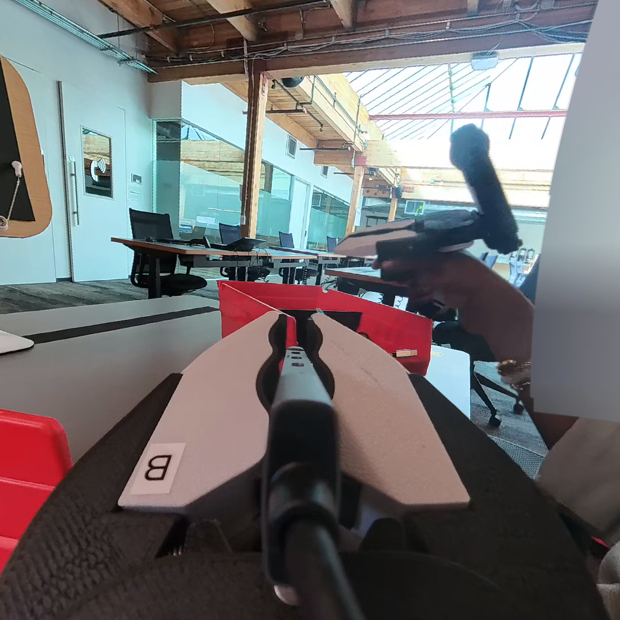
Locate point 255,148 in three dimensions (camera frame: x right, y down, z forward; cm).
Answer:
(-75.6, -211.0, 490.2)

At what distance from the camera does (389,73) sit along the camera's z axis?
16.987ft

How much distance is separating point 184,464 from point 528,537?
0.065 m

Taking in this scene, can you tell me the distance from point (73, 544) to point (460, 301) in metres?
0.399

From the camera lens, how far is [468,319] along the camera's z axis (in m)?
0.399

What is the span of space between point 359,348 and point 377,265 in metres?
0.316

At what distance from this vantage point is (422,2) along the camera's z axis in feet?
12.868

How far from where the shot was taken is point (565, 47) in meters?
3.587

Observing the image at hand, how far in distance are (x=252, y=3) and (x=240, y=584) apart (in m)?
5.608

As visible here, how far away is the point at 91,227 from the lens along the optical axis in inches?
192.65

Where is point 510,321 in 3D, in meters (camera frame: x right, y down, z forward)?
(0.210, 0.017, 0.376)

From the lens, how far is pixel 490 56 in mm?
3796

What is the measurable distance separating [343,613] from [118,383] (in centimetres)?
41.1

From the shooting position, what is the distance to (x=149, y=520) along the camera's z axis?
56 mm

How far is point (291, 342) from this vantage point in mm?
432

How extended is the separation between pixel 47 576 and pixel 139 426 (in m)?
0.035

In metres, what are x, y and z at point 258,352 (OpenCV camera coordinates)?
(-0.017, 0.015, 0.113)

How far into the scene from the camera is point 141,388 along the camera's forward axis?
1.247 ft
